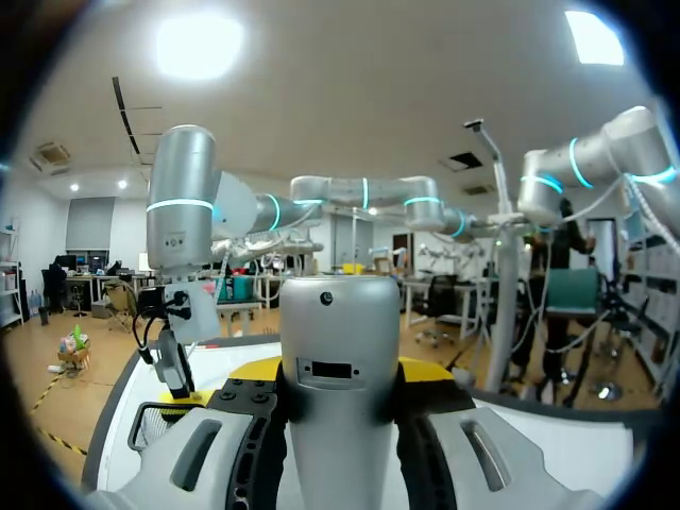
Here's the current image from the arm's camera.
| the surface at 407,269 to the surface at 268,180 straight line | 350 centimetres |
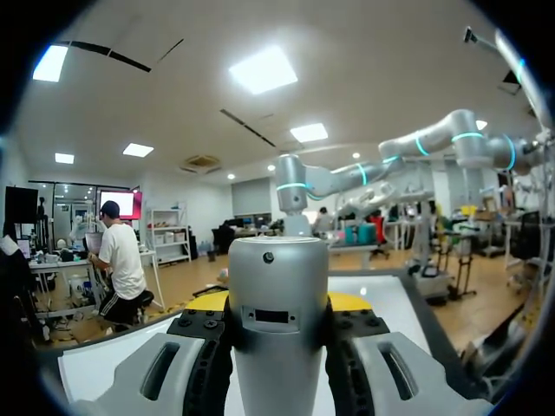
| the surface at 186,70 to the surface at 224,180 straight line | 443 centimetres |
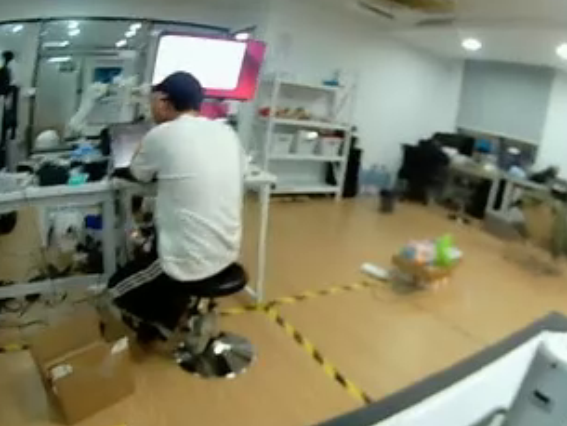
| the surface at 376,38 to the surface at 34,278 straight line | 490 centimetres |
